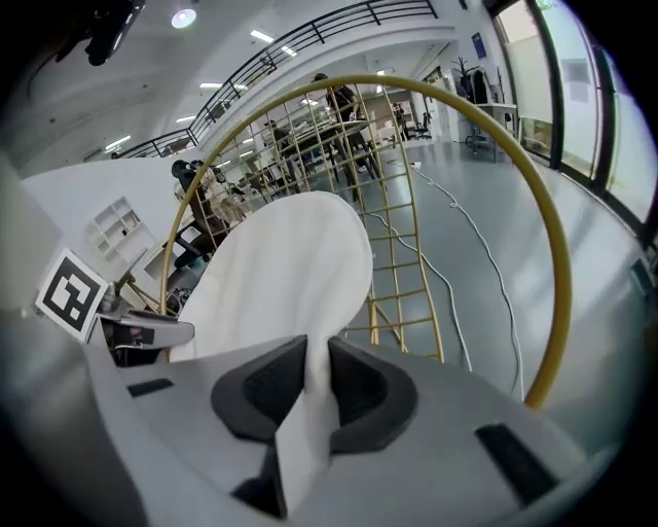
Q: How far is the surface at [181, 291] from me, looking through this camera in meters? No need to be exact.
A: 1.5 metres
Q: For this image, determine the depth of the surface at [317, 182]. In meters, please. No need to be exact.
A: 2.8 metres
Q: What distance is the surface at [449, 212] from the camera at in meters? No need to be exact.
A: 0.9 metres
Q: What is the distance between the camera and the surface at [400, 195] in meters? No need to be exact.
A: 1.3 metres
